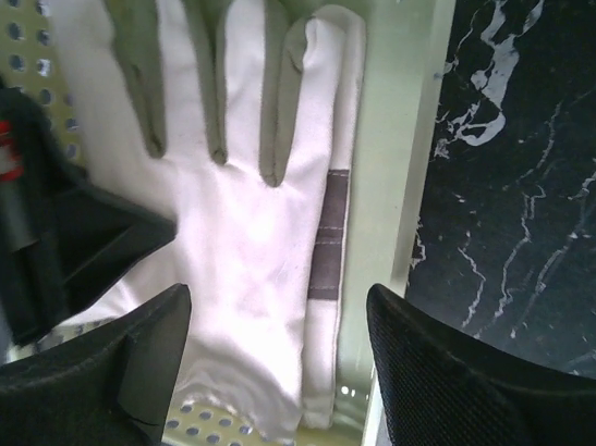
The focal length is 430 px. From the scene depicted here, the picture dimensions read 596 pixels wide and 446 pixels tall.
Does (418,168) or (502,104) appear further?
(502,104)

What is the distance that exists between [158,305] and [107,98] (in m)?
0.13

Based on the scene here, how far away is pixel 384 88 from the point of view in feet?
0.72

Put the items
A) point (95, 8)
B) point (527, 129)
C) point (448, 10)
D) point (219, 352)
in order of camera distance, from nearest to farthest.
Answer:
point (448, 10), point (95, 8), point (527, 129), point (219, 352)

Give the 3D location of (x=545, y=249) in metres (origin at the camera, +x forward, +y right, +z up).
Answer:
(0.215, 0.123, -0.013)

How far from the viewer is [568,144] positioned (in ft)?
0.67

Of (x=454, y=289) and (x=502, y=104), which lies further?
(x=454, y=289)

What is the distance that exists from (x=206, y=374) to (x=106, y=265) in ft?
0.32

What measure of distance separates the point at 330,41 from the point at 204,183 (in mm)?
99

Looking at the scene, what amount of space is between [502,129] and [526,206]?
40 millimetres

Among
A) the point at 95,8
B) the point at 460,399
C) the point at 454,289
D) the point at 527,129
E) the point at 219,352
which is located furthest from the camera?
the point at 219,352

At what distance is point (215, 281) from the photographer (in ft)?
0.85

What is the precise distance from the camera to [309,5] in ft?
0.74

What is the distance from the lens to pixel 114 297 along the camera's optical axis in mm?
227

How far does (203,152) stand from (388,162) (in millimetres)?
99

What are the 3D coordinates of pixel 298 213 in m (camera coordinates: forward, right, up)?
(0.229, 0.000, 0.005)

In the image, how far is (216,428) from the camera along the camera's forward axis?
0.813 ft

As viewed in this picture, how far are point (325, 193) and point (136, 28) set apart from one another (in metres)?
0.13

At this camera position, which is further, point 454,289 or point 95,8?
point 454,289

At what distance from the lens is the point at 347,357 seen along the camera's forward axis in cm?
25.5

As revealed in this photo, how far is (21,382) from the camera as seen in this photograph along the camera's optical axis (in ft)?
0.20

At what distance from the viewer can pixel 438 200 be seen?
22.7 centimetres

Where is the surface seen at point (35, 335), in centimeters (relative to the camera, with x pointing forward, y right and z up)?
(16.3, -10.3, -4.4)
